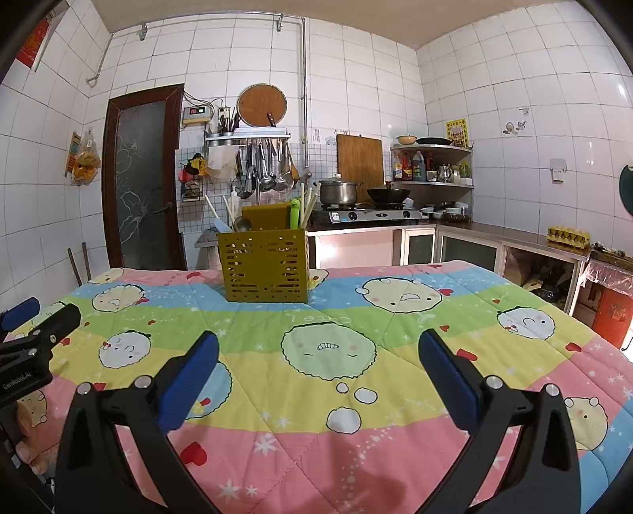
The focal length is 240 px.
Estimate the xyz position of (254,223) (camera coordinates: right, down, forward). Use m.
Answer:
(-0.123, -0.069, 0.461)

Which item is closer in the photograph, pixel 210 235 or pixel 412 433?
pixel 412 433

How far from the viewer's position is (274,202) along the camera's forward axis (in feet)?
5.473

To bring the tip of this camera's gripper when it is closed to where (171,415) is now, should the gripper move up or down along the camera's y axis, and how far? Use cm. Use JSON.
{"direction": "down", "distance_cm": 1.7}

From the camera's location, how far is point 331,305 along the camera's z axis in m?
0.399

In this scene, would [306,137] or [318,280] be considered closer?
[318,280]

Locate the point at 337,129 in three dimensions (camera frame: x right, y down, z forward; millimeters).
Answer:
(162, -1050, 1766)

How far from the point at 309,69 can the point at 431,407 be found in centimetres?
218.9

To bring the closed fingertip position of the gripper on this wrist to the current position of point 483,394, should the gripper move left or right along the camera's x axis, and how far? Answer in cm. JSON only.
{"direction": "right", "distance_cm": 5.3}

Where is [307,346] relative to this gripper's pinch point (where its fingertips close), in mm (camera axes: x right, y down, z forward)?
(-14, 70, 156)

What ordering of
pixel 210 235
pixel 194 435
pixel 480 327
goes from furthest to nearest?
pixel 210 235, pixel 480 327, pixel 194 435

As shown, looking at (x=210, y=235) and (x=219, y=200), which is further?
(x=219, y=200)

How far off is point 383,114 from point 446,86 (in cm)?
78.6

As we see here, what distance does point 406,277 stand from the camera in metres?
0.490

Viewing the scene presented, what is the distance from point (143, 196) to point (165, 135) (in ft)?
1.522

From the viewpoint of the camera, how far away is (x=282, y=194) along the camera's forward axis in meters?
1.677

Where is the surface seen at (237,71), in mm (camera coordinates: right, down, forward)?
(-605, -1431, 1370)

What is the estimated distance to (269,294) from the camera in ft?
1.383

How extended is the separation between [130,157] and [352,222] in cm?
164.9

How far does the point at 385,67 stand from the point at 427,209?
1498 mm

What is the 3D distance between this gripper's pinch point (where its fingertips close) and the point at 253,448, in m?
0.123

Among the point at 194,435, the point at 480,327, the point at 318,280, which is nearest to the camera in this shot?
the point at 194,435

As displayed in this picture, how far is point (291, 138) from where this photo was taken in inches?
65.09

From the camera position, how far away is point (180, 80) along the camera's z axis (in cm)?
123.0

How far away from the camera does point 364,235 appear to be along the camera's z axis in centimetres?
144.7

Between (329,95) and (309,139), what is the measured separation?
463 millimetres

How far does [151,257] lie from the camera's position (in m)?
1.492
